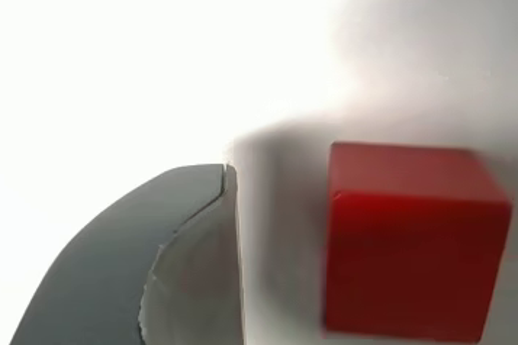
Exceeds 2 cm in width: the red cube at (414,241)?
Yes.
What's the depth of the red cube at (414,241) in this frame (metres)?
0.126 m.
